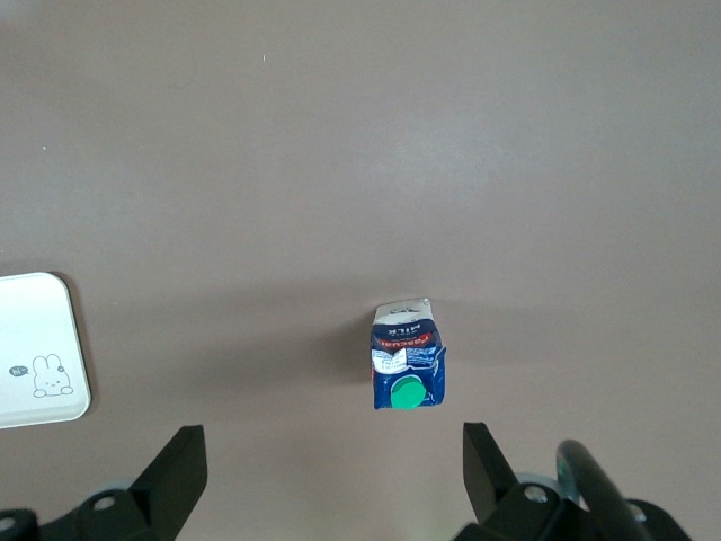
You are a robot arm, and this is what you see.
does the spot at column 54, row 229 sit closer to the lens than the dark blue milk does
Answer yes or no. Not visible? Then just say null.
no
